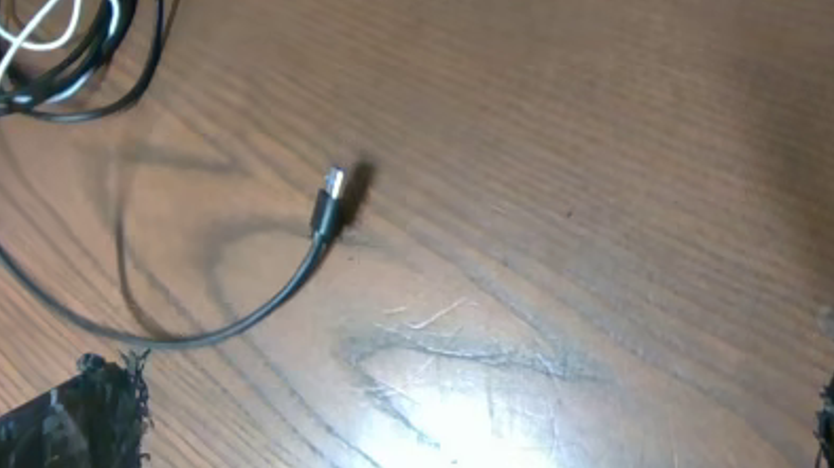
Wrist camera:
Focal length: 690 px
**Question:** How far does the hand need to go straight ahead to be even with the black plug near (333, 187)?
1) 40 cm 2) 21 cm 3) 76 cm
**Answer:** 2

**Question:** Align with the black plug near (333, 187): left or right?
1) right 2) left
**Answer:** 2

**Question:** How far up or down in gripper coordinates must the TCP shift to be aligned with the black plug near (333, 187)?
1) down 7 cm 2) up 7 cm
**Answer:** 1

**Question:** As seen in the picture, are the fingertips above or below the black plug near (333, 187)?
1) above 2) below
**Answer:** 2

